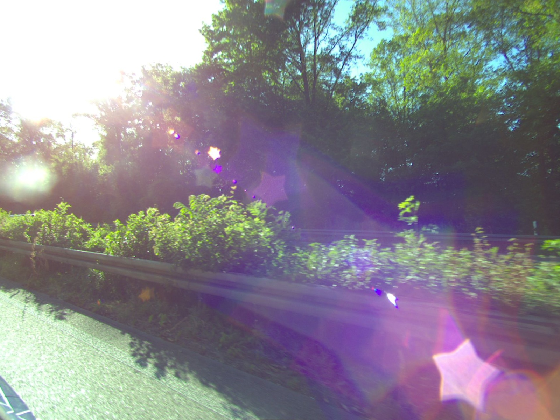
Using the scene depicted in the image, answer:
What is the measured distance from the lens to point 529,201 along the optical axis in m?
16.7

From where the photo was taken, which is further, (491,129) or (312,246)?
(491,129)

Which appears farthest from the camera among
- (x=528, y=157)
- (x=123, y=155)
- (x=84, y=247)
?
(x=123, y=155)

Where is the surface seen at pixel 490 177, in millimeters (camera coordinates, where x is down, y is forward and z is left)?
(-1628, 18431, -10955)

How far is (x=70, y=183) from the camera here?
158 feet

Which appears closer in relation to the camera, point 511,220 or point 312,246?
point 312,246

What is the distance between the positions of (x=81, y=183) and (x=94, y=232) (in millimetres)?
39321

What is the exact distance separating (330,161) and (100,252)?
15705mm

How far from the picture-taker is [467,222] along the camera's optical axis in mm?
18936

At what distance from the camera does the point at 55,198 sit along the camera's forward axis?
4478cm

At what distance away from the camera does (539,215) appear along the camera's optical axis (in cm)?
1733

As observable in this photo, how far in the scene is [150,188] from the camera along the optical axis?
3504 centimetres

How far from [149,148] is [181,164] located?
9364 mm

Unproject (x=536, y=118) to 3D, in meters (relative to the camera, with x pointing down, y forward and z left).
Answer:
(-3.97, 15.81, -11.42)

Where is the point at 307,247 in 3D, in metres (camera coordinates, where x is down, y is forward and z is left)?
(0.45, 4.28, -0.34)

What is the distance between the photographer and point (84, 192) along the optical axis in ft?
142

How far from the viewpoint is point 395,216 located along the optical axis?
819 inches

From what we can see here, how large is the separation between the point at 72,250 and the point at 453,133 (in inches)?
672

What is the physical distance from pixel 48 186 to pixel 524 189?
4955cm

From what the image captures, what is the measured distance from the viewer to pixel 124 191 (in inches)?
1582

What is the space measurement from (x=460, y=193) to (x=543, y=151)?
4.69 m

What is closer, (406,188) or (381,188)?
(406,188)

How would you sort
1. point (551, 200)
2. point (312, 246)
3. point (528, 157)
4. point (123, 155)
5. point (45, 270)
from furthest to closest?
1. point (123, 155)
2. point (528, 157)
3. point (551, 200)
4. point (45, 270)
5. point (312, 246)
